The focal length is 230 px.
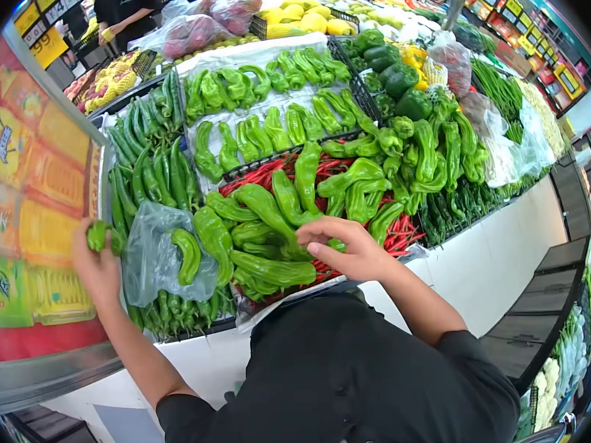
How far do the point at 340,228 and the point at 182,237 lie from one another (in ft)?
1.09

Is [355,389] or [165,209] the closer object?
[355,389]

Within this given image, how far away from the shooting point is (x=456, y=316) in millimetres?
295

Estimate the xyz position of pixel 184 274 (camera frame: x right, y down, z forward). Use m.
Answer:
(-0.223, 0.105, 0.413)

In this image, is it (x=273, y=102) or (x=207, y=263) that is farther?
(x=273, y=102)

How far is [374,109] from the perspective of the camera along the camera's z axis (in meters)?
0.56

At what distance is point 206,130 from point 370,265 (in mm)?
536

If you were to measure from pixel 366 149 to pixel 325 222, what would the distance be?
242mm

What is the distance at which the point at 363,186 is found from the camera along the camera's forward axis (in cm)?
45.4

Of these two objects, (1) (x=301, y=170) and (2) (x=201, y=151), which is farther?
(2) (x=201, y=151)

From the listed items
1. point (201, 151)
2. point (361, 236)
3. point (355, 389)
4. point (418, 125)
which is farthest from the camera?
point (201, 151)

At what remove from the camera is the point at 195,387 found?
3.892 feet

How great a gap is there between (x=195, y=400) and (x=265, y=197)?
16.24 inches

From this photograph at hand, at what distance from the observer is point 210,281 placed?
0.42 m

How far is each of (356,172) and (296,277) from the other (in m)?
0.25

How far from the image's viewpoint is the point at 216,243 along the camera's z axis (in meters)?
0.43

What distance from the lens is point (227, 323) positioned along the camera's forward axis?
20.00 inches

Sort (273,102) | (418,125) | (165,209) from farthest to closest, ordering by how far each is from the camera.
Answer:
(273,102), (418,125), (165,209)

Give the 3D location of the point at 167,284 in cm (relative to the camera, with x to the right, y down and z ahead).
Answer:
(-27.1, 13.2, 41.5)

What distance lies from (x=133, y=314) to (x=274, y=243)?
376mm

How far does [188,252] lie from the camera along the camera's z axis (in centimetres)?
43.9

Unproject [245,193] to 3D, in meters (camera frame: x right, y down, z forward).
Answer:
(-0.099, -0.056, 0.444)

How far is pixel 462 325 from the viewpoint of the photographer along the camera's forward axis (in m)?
0.29
